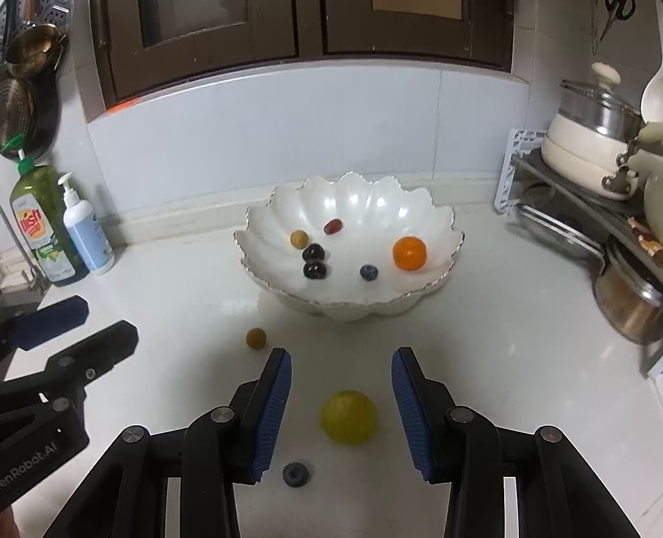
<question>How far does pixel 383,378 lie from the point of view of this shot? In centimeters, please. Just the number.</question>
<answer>29.0</answer>
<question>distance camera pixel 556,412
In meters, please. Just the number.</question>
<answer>0.230</answer>
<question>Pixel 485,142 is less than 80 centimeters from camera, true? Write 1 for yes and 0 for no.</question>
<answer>1</answer>
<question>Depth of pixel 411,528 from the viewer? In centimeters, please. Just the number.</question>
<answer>17.6</answer>
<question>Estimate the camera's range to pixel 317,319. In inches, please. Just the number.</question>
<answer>13.9</answer>
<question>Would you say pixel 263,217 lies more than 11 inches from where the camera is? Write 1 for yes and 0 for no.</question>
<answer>1</answer>
